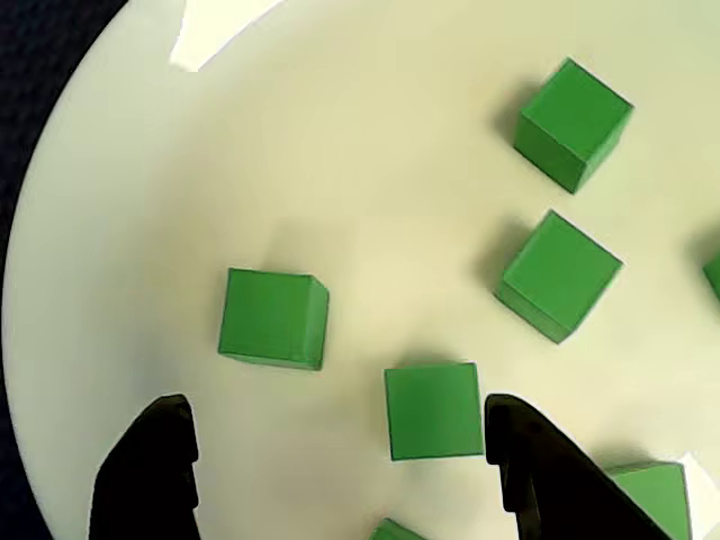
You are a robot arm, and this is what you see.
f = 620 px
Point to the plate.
column 336, row 168

